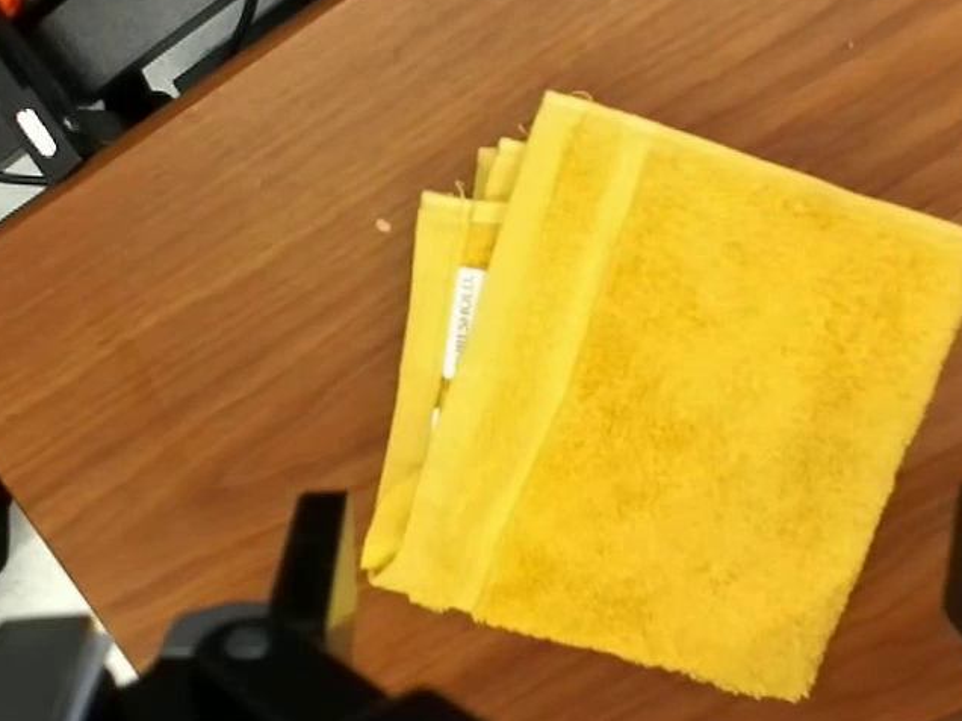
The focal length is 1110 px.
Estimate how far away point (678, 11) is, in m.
0.38
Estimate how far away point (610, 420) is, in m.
0.40
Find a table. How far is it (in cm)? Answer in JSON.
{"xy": [179, 355], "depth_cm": 43.2}
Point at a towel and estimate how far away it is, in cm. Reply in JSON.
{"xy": [693, 387], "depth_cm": 39.5}
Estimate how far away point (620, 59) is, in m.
0.38
